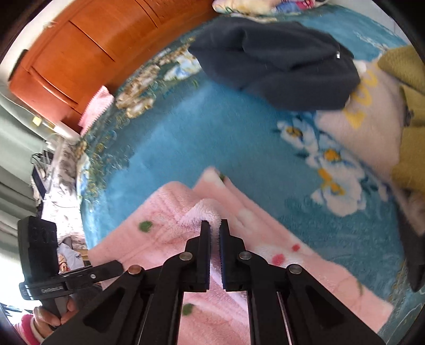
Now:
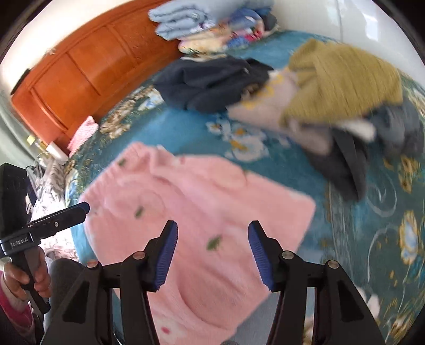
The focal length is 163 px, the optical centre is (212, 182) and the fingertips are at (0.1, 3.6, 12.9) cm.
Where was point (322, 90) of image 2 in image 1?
out of view
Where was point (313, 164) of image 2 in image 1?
[402, 235]
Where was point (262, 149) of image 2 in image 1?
[360, 198]
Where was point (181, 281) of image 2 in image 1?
out of view
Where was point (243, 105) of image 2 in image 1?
[344, 116]
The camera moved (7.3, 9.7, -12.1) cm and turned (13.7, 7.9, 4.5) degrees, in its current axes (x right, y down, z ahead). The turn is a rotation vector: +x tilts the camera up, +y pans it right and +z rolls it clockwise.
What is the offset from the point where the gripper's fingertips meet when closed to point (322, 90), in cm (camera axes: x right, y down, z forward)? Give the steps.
Match in image 1: out of view, so can't triangulate
Estimated depth ≈ 13.7 cm
Right of the camera ≈ 13.1 cm
Down from the camera ≈ -11.0 cm
Offset = (right, down, depth) − fingertips = (13.1, -11.0, 13.7) − (0.1, 3.6, 12.9) = (13.0, -14.6, 0.8) cm
Would the fingertips close on that exact spot? no
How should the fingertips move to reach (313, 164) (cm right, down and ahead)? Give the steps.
Match in image 1: (402, 235)
Lens distortion: too large to triangulate
Estimated depth ≈ 21.9 cm
Right of the camera ≈ 15.9 cm
Down from the camera ≈ -2.9 cm
Offset = (right, down, depth) − fingertips = (15.9, -2.9, 21.9) − (0.1, 3.6, 12.9) = (15.8, -6.5, 9.0) cm
Would the fingertips close on that exact spot? no
